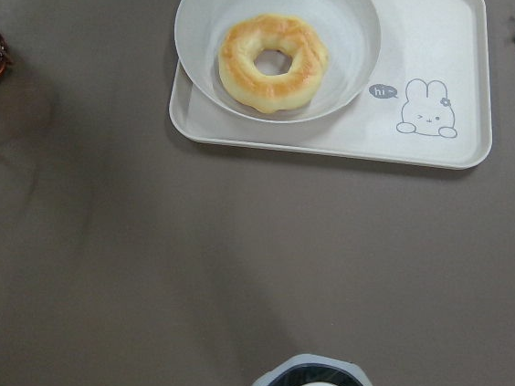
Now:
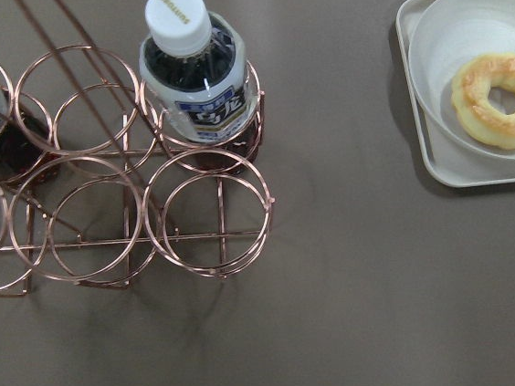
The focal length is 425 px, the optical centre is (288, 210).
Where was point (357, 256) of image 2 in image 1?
[70, 193]
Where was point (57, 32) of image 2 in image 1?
out of view
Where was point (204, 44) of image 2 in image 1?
out of view
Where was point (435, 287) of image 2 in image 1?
[141, 240]
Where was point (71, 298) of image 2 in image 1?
out of view
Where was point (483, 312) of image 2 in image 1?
[184, 276]
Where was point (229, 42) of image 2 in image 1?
out of view
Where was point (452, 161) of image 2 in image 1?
[207, 117]
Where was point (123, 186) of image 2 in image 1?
out of view
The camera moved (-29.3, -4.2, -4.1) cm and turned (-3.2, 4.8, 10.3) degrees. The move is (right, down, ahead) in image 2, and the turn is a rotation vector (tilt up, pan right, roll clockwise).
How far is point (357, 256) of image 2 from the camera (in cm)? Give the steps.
In image 1: (70, 193)
Lens distortion: small
Without the rotation = (70, 193) rotated by (3.2, -4.8, -10.3) degrees = (21, 212)
Shift in x = 21 - 357 = -336 px
Pixels from centre = 21 - 288 = -267 px
Depth = (focal length · move right - pixels from centre · move ahead) / shift = (425 · (-29.3) - (-267) · (-4.1)) / (-336) = (-12452.5 - 1094.7) / (-336) = -13547.2 / (-336) = 40.3 cm
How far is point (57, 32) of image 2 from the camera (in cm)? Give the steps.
In image 1: out of view, so can't triangulate
Depth ≈ 43.6 cm
